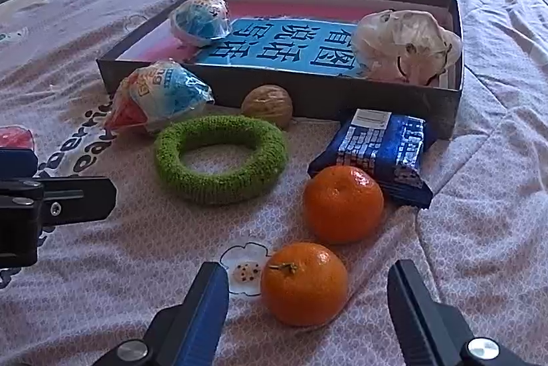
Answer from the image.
**Someone facing the camera is told to glance toward the blue snack packet at (x=382, y=143). With 12 o'clock straight ahead, should they glance nearer 3 o'clock or 9 o'clock?**
9 o'clock

**Turning the photo upside down by spinning it 180 degrees, on which side would the blue snack packet at (x=382, y=143) appear, right or left?**
left

**Sliding a ruler held flat across the picture from its bottom edge upward, which of the orange at (x=305, y=278) or the blue snack packet at (x=382, y=143) does the ruler reach first?**
the orange

**If the photo were rotated 90 degrees clockwise, which would be further left: the blue snack packet at (x=382, y=143) or the orange at (x=305, y=278)?**
the orange

